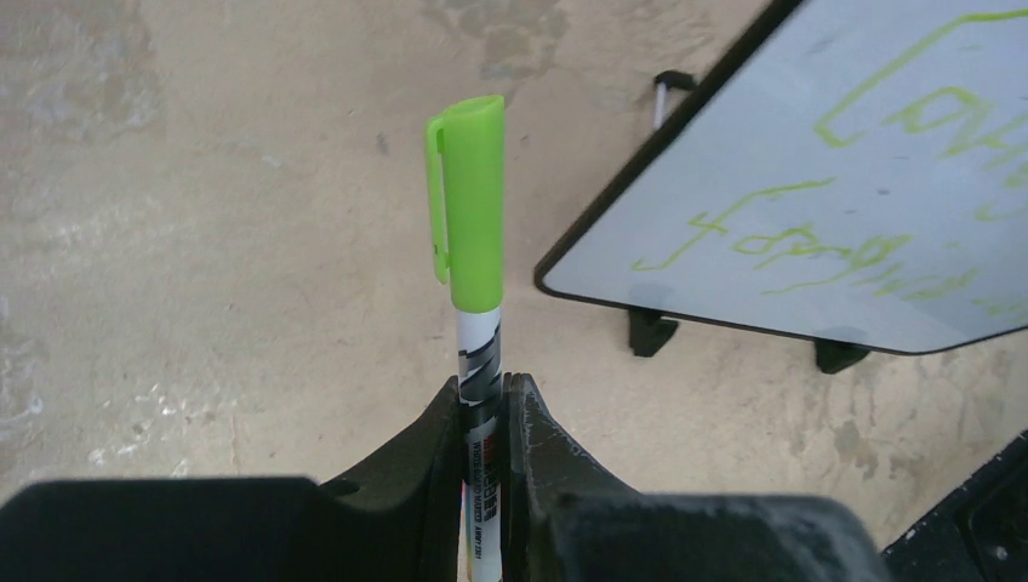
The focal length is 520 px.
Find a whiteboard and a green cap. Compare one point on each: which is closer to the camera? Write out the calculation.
Whiteboard: at (811, 215), depth ≈ 20.0 cm
Green cap: at (466, 127), depth ≈ 9.0 cm
Compare the depths: 9.0 < 20.0
Closer to the camera: green cap
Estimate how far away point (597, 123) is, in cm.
30.9
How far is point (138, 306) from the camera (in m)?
0.227
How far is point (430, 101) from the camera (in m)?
0.277
